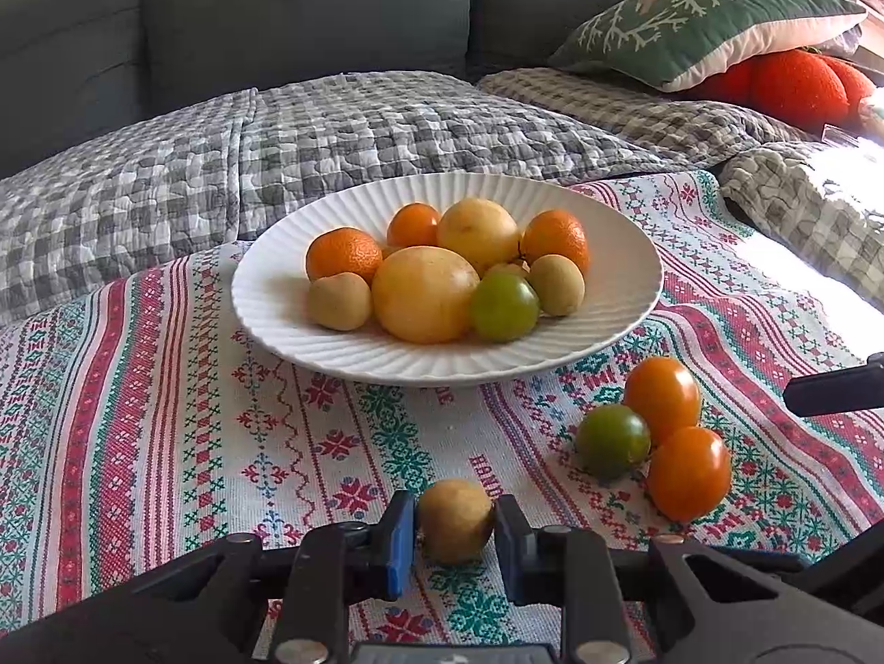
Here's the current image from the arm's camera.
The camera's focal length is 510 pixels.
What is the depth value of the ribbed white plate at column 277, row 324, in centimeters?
Depth: 20.6 centimeters.
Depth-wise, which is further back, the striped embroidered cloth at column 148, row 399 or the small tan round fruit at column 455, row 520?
The striped embroidered cloth, by depth.
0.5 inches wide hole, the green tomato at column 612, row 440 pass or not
Nope
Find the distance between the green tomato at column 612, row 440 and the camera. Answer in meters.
The depth is 0.176 meters.
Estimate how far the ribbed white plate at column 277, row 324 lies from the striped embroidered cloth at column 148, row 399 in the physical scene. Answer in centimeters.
My estimate is 8.3 centimeters.
